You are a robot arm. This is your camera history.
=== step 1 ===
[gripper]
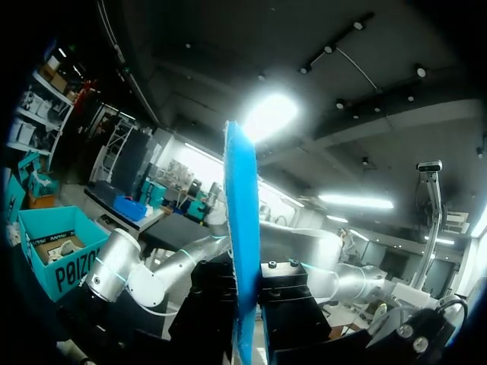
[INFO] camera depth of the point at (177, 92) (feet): 10.3
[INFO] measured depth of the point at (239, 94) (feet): 8.6
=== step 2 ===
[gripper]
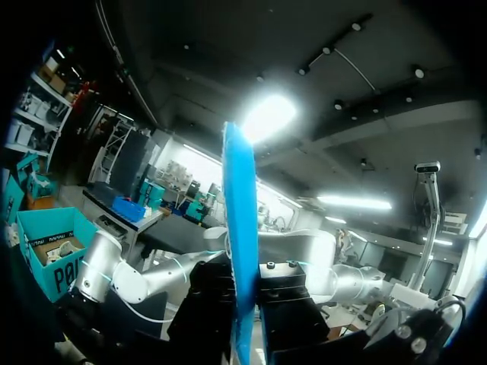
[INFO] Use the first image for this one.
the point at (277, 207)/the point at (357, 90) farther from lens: point at (277, 207)
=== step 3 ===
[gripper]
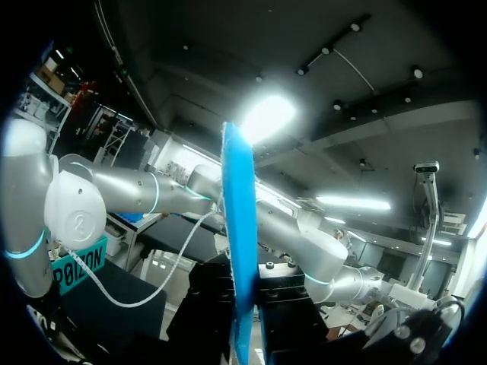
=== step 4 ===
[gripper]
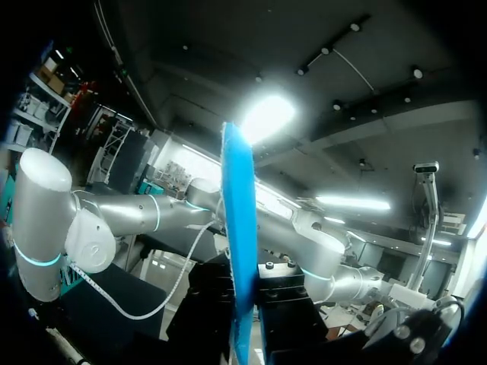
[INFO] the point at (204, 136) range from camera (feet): 15.6
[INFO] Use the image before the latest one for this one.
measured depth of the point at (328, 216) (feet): 17.3
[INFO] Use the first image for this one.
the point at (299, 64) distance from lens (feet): 5.1
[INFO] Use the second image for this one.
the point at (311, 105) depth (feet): 7.0
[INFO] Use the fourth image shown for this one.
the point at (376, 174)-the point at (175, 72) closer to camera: point at (175, 72)
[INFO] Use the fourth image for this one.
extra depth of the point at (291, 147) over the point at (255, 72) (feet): 4.7
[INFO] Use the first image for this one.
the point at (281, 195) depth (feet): 16.7
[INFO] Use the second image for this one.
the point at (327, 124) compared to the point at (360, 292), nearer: point at (360, 292)
